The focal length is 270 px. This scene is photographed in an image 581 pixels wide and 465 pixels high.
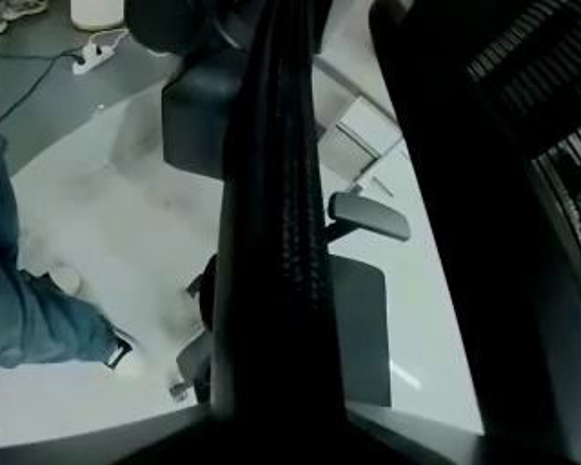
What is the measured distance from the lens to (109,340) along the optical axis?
0.725 meters

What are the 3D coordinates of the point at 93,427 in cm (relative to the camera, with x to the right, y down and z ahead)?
(-63.1, 60.2, 61.5)

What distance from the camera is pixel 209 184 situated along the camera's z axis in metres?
1.221

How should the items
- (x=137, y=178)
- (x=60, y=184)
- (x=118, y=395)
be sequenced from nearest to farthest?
(x=118, y=395) < (x=60, y=184) < (x=137, y=178)

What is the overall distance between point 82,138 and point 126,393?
912mm

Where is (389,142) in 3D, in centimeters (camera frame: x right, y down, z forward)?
(35.7, -33.2, 96.1)

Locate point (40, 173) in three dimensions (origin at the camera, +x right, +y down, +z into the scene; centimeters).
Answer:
(-85.3, -23.1, 74.5)

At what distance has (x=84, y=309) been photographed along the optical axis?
2.069 ft

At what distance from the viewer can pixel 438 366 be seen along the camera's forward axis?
1.292m

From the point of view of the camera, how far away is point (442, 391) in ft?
4.053

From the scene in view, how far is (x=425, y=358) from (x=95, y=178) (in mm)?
1822

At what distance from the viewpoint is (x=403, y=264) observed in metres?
1.461

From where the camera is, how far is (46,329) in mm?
434

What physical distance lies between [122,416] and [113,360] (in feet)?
0.628

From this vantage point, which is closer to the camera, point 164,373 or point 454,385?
point 164,373

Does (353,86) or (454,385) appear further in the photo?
(454,385)

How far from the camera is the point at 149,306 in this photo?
890 millimetres

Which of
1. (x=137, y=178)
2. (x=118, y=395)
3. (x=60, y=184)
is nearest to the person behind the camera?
(x=118, y=395)

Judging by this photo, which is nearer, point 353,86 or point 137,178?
point 353,86

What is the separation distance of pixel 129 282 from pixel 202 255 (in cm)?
29.8

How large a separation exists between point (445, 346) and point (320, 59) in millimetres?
1537

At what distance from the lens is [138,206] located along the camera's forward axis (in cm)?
104.5

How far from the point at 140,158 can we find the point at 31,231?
0.554 m
